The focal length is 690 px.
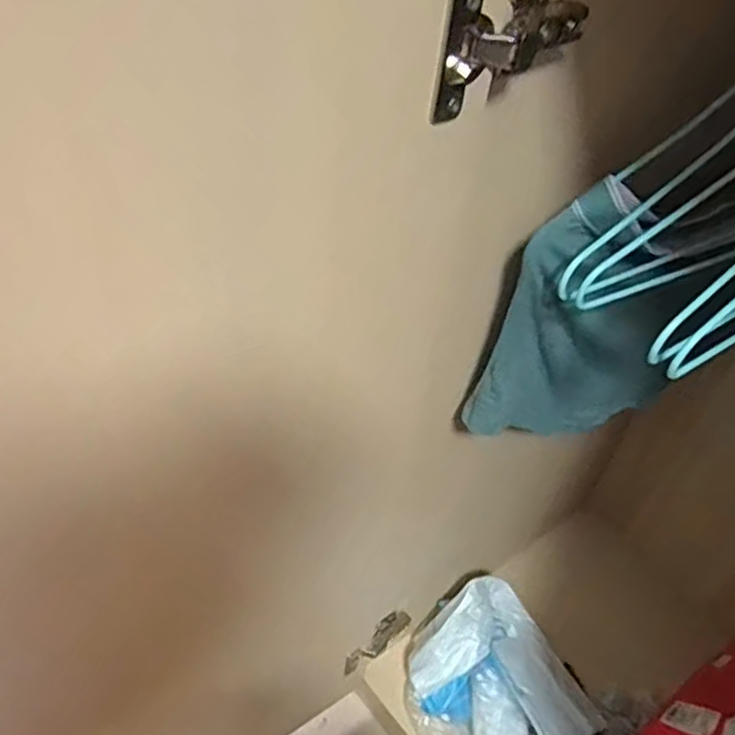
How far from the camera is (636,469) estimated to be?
1032mm

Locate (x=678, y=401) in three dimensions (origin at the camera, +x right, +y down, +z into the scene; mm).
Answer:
(433, 50, 964)

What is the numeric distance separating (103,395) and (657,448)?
84.3 centimetres

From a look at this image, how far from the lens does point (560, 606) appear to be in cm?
109.8

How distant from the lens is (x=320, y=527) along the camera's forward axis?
64.2cm

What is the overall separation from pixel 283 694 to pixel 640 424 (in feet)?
2.063

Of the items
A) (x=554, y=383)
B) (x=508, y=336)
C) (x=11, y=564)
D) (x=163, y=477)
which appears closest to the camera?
(x=11, y=564)

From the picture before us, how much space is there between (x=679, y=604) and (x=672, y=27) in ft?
2.683

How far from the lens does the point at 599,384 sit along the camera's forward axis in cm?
64.8

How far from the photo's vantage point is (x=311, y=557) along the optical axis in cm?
66.1

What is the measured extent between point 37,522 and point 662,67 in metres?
0.563

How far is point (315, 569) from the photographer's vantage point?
0.675 m

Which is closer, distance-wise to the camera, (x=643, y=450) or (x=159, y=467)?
(x=159, y=467)

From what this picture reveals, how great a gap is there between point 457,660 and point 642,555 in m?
0.371

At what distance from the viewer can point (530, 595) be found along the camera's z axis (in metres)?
1.101

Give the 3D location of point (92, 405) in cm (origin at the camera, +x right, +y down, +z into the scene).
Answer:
(-15.9, 2.2, 39.3)

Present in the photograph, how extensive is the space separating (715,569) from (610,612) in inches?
6.93

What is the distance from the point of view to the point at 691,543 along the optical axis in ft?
3.295

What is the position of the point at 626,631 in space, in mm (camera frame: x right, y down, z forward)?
(409, 419, 1064)

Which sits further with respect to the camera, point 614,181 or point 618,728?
point 618,728

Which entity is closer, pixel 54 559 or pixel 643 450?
pixel 54 559

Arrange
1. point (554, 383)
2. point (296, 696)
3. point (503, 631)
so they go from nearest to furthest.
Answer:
point (554, 383)
point (296, 696)
point (503, 631)

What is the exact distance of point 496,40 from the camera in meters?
0.360
